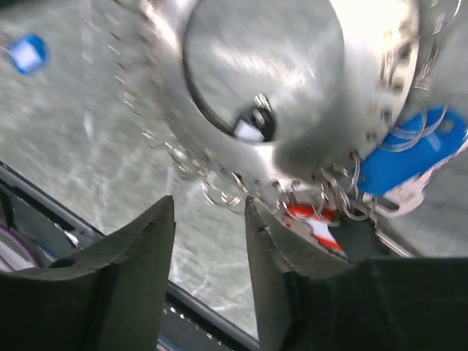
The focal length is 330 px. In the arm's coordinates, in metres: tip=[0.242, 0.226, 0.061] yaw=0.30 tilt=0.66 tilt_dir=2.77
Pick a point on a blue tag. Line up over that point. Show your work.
Blue tag: pixel (28, 51)
Spot straight below the gripper: (255, 161)
Offset right in the image: about -0.190 m
Offset up in the image: about 0.048 m
Image right, in the arm's axes = (cos(yaw), sin(yaw)) = (cos(0.30), sin(0.30)) = (0.955, 0.296)
Image up, in the arm's axes = (-sin(yaw), cos(yaw)) = (-0.296, 0.955)
Move = offset right * image right + offset up * image up = -0.190 * (0.955, 0.296) + 0.048 * (-0.296, 0.955) = (-0.196, -0.010) m
New position = tip + move = (0.242, 0.226) + (-0.196, -0.010) = (0.046, 0.216) m
Length of the move = sqrt((-0.196)^2 + (-0.010)^2) = 0.196 m
Lined up already (within 0.02 m)? 0.196 >= 0.02, so no
